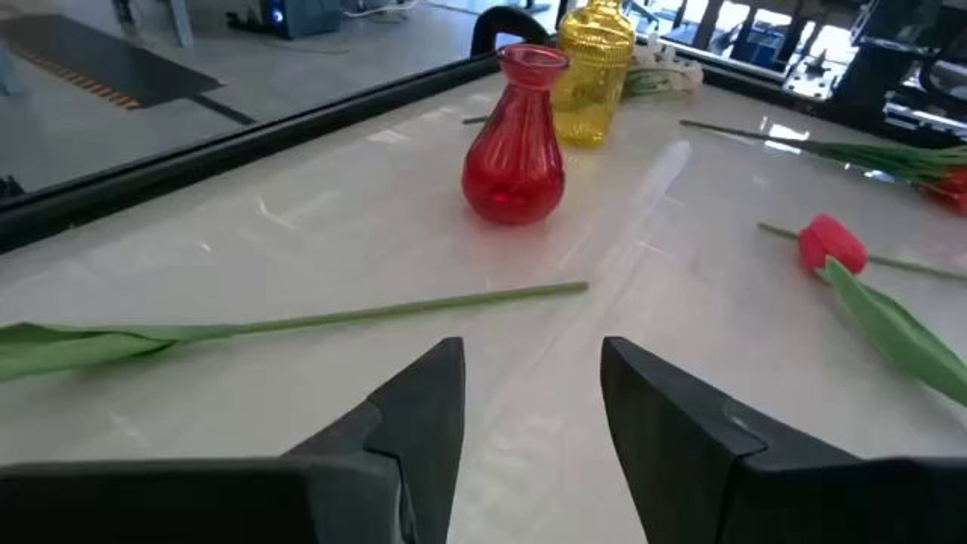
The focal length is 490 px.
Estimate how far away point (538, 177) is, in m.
0.295
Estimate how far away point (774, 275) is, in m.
0.327
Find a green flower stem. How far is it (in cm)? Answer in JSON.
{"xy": [904, 265], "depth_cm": 35.1}
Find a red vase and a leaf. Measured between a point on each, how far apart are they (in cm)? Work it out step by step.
Red vase: pixel (511, 165), depth ≈ 29.1 cm
Leaf: pixel (911, 346), depth ≈ 26.7 cm
Offset across the image ≈ 24.4 cm
Depth offset = 29.1 - 26.7 = 2.4 cm
Straight-line distance = √(offset across the image² + depth offset²) = √(24.4² + 2.4²) = 24.5 cm
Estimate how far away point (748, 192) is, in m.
0.412
